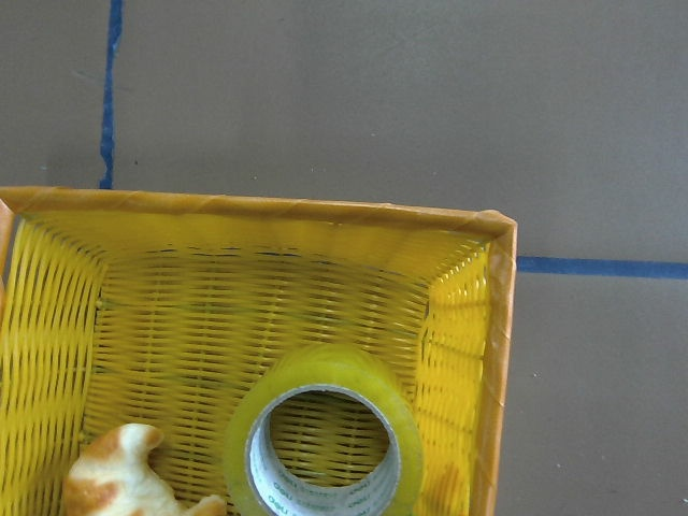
Question: How far back from the lens is the spot at pixel (506, 497) in cm?
Answer: Roughly 31.2 centimeters

Question: Let me know the depth of the spot at pixel (212, 173). (Unit: cm)
Answer: Roughly 33.5 centimeters

Question: Next, the distance between the spot at pixel (669, 488) and the spot at pixel (506, 497). (Unit: cm)
Answer: Roughly 9.9 centimeters

